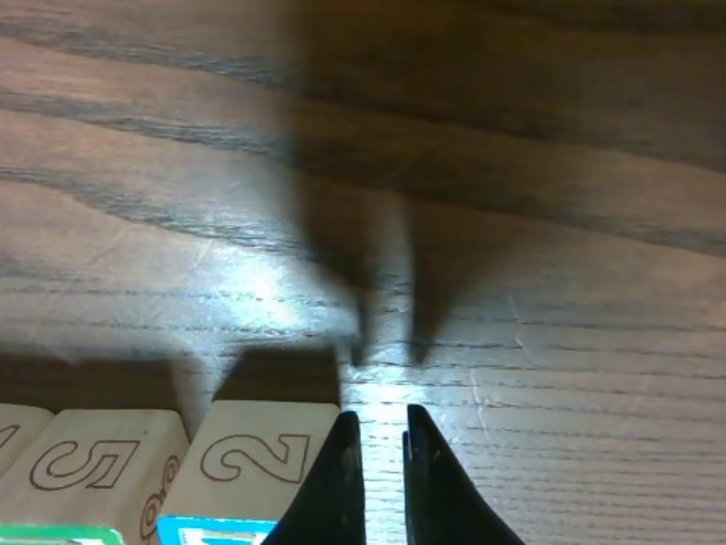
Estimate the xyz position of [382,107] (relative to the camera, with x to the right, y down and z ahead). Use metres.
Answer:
(0.003, -0.028, 0.083)

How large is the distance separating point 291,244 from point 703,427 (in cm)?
10.0

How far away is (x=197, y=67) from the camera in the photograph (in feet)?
0.27

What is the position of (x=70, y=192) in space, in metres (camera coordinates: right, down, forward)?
(-0.055, -0.015, 0.093)

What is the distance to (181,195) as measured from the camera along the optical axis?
92 millimetres

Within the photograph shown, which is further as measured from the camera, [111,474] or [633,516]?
[633,516]

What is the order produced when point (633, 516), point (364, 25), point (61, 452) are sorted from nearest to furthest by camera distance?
point (364, 25)
point (61, 452)
point (633, 516)

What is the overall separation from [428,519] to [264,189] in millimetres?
61

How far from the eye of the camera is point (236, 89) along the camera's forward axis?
0.08m

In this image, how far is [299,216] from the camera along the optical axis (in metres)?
0.09

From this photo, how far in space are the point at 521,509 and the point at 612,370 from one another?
0.149 feet

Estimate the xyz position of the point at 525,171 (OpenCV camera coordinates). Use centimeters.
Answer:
(2.9, -1.8, 8.7)

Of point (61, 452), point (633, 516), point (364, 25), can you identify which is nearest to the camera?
point (364, 25)

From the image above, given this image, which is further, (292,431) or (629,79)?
(292,431)

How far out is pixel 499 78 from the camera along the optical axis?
3.16 inches

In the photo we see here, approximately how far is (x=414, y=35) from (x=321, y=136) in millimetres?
22

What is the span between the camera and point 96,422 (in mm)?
111

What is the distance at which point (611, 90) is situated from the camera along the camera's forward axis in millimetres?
80

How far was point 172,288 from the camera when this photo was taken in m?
0.10

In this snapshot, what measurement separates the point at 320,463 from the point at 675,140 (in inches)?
3.12

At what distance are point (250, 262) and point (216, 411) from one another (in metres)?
0.04

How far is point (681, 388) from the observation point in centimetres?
10.5

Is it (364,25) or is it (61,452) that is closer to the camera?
(364,25)
